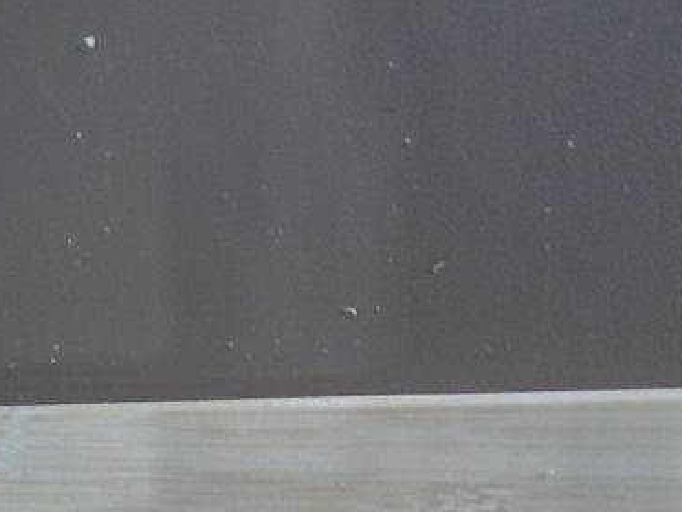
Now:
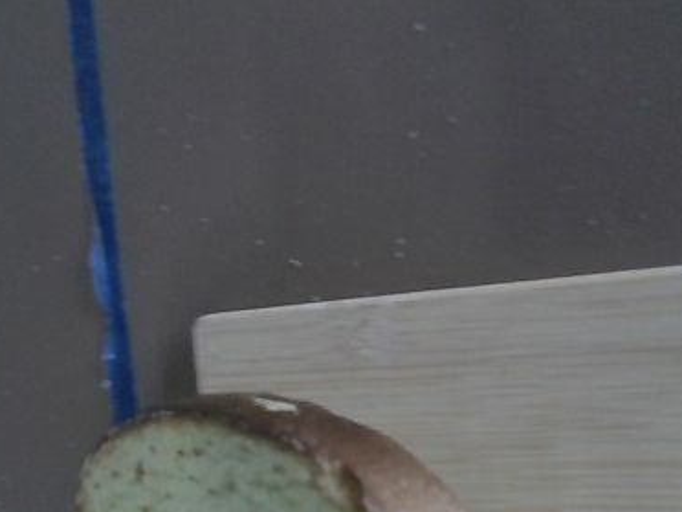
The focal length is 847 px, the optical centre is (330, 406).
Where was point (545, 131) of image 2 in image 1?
[188, 250]
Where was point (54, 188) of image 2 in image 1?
out of view
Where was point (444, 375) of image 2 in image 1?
[71, 493]
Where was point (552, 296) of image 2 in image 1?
[172, 420]
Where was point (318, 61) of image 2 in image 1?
out of view
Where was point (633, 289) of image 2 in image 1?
[244, 419]
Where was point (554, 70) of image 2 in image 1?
[197, 192]
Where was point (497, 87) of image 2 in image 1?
[146, 202]
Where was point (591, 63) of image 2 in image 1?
[230, 188]
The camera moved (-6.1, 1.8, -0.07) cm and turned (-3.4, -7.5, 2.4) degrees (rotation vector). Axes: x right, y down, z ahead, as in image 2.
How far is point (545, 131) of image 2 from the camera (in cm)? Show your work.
Same point in image 1: (188, 250)
Lens distortion: small
With the camera's turn undone = (188, 250) rotated by (3.4, 7.5, -2.4) degrees = (292, 204)
Shift in x = 292 - 545 = -253 px
Pixels from centre = 292 - 330 = -38 px
Depth = (focal length * move right - pixels from centre * move ahead) / shift = (847 * (-6.1) - (-38) * (-0.07)) / (-253) = (-5166.7 - 2.66) / (-253) = -5169.36 / (-253) = 20.4 cm
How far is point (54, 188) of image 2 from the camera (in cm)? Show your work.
Same point in image 1: out of view, so can't triangulate
Depth by eye ~ 26.8 cm
